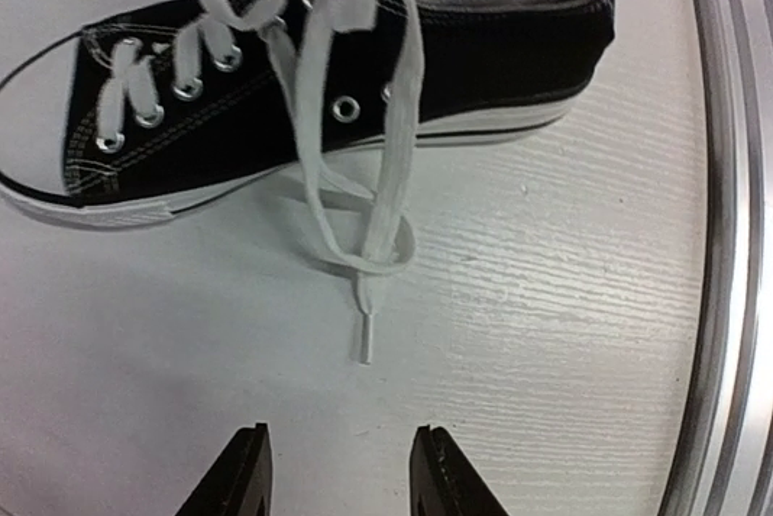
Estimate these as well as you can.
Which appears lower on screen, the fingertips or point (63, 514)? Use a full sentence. In the image, point (63, 514) appears lower than the fingertips.
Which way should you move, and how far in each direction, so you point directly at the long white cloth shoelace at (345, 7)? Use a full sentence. The gripper is lined up with the long white cloth shoelace at (345, 7) once it moves 1 mm to the left and 79 mm up.
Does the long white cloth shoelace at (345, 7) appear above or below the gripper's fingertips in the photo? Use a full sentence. The long white cloth shoelace at (345, 7) appears above the gripper's fingertips in the photo.
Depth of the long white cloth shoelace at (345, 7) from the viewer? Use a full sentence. From the lens, the long white cloth shoelace at (345, 7) is about 114 mm away.
